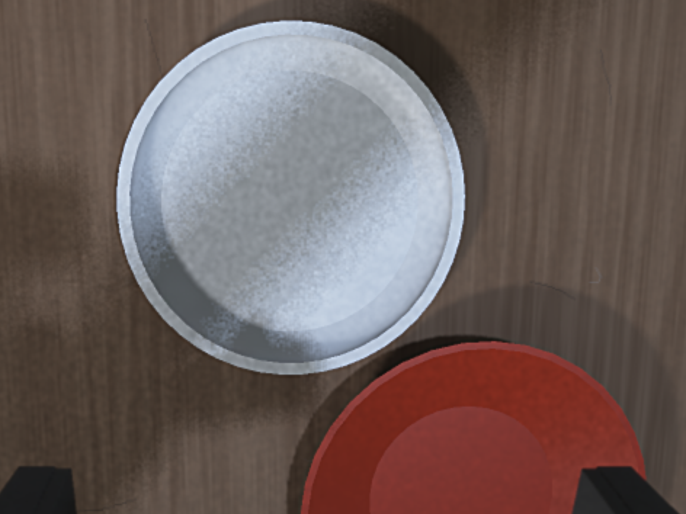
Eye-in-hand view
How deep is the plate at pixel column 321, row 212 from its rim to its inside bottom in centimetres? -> 1 centimetre
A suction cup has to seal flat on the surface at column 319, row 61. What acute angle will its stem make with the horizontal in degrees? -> 65°
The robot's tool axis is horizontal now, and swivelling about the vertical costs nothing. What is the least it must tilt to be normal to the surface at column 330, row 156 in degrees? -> 90°
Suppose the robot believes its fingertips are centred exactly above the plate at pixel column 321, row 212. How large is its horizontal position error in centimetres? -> 4 centimetres
